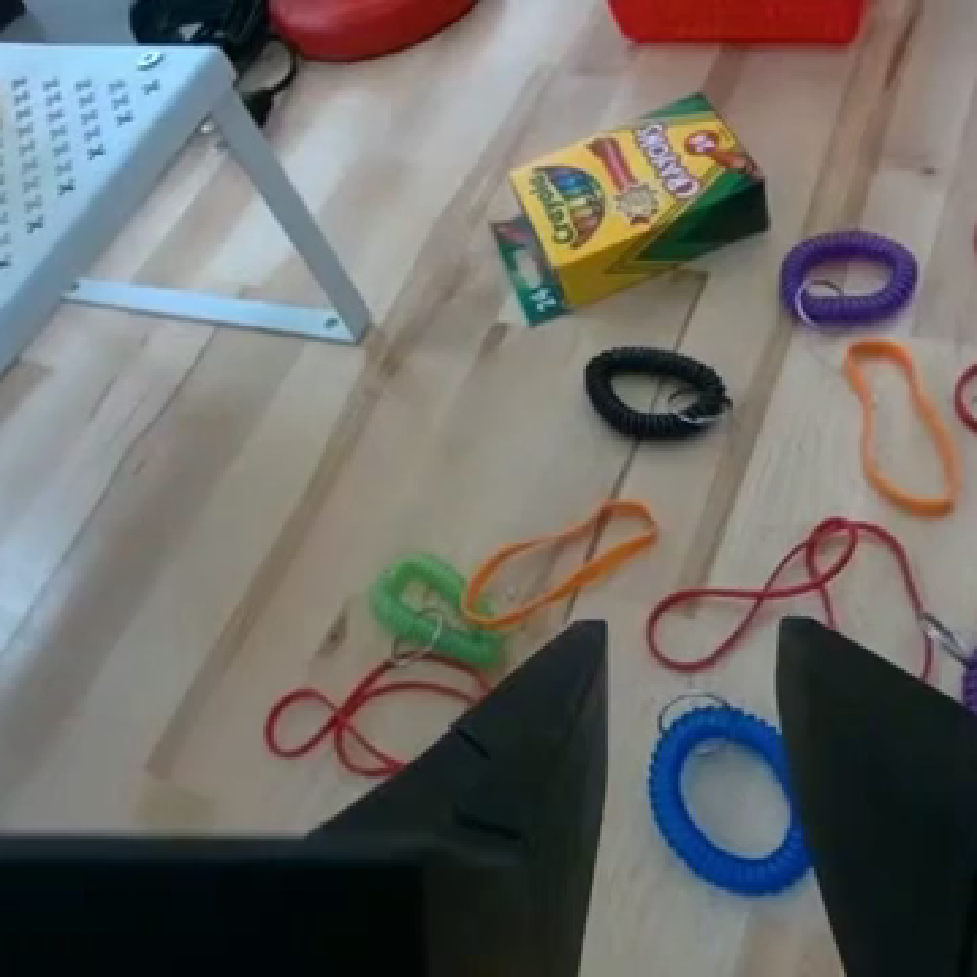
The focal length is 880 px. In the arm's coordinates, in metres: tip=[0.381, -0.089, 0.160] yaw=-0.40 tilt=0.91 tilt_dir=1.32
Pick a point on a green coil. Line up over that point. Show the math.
Green coil: at (435, 633)
Spot straight below the gripper: (764, 863)
Offset right in the picture ≈ -0.109 m
Offset up in the picture ≈ 0.080 m
Picture right, in the arm's axes = (cos(yaw), sin(yaw)) = (cos(-0.40), sin(-0.40)) = (0.921, -0.389)
Picture up, in the arm's axes = (-sin(yaw), cos(yaw)) = (0.389, 0.921)
Move = offset right × picture right + offset up × picture up = -0.109 × (0.921, -0.389) + 0.080 × (0.389, 0.921) = (-0.069, 0.116) m
Target = tip + move = (0.381, -0.089) + (-0.069, 0.116) = (0.312, 0.027) m
Distance to move = √((-0.069)² + 0.116²) = 0.135 m
Lined up before moving (within 0.02 m)? 0.135 ≥ 0.02, so no
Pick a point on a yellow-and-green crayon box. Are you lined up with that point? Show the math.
Yellow-and-green crayon box: at (641, 199)
Spot straight below the gripper: (764, 863)
Offset right in the picture ≈ -0.028 m
Offset up in the picture ≈ 0.261 m
Picture right, in the arm's axes = (cos(yaw), sin(yaw)) = (cos(-0.40), sin(-0.40)) = (0.921, -0.389)
Picture up, in the arm's axes = (-sin(yaw), cos(yaw)) = (0.389, 0.921)
Move = offset right × picture right + offset up × picture up = -0.028 × (0.921, -0.389) + 0.261 × (0.389, 0.921) = (0.076, 0.251) m
Target = tip + move = (0.381, -0.089) + (0.076, 0.251) = (0.457, 0.162) m
Distance to move = √(0.076² + 0.251²) = 0.262 m
Lined up (within 0.02 m)? 0.262 ≥ 0.02, so no
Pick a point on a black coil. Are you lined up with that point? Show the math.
Black coil: at (671, 424)
Spot straight below the gripper: (764, 863)
Offset right in the picture ≈ -0.021 m
Offset up in the picture ≈ 0.158 m
Picture right, in the arm's axes = (cos(yaw), sin(yaw)) = (cos(-0.40), sin(-0.40)) = (0.921, -0.389)
Picture up, in the arm's axes = (-sin(yaw), cos(yaw)) = (0.389, 0.921)
Move = offset right × picture right + offset up × picture up = -0.021 × (0.921, -0.389) + 0.158 × (0.389, 0.921) = (0.042, 0.154) m
Target = tip + move = (0.381, -0.089) + (0.042, 0.154) = (0.423, 0.065) m
Distance to move = √(0.042² + 0.154²) = 0.160 m
Lined up (within 0.02 m)? 0.160 ≥ 0.02, so no
